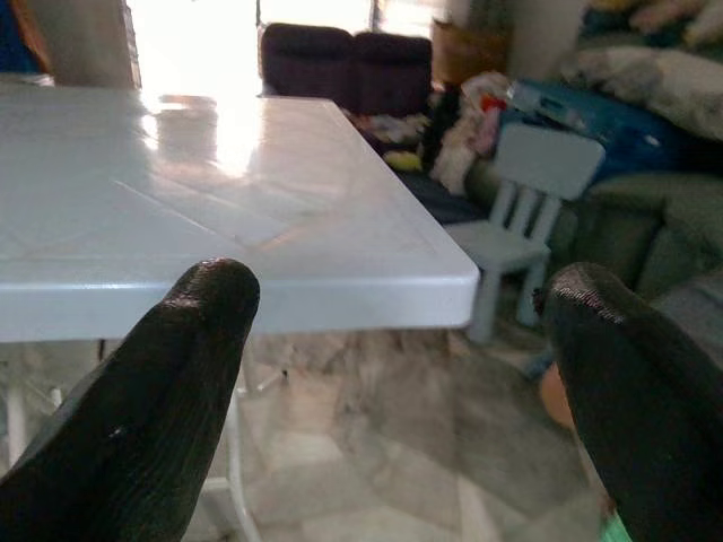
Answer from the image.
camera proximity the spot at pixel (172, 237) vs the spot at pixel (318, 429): the spot at pixel (172, 237)
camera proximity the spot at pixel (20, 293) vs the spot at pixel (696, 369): the spot at pixel (696, 369)
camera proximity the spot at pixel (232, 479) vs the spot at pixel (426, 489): the spot at pixel (232, 479)
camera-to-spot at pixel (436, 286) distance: 318 millimeters
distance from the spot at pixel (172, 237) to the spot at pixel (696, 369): 328 millimeters
